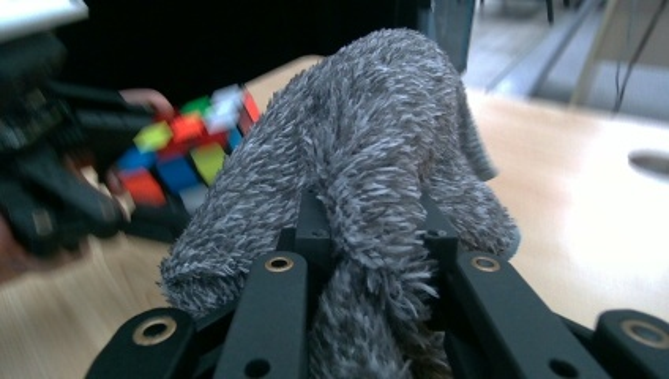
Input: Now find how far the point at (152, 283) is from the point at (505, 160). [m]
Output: 0.357 m.
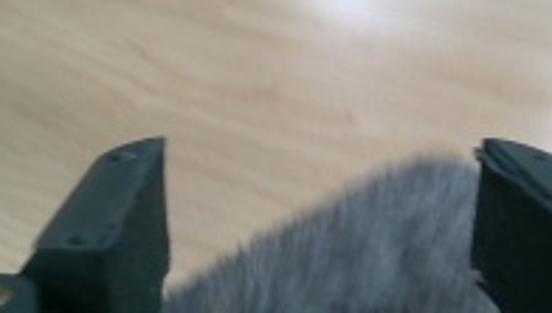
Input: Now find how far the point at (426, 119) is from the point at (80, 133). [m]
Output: 0.160 m.
